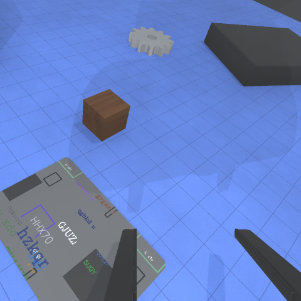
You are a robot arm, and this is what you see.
### Calculate the distance from the surface at <3, 88> to the surface at <288, 91>. Report lengths in metres. Round it.
approximately 0.28 m

### Can you tell how far the block at <104, 114> is from the camera? Report lengths in metres. Round it.
approximately 0.15 m

### At what distance from the camera does the card at <65, 234> appear? Report lengths in metres. Round it.
approximately 0.12 m

### Between the box at <269, 56> and the surface at <81, 133>, what's closest to the camera?
the surface at <81, 133>

### Give me the range from the camera to the surface at <3, 88>. Report lengths in metres. Round it.
approximately 0.18 m

### Where along the depth axis is the gear at <148, 45>, counting from the camera? Report lengths in metres. Round it.
approximately 0.26 m

### Does the surface at <288, 91> appear closer to the camera than the surface at <66, 218> in this picture?
no

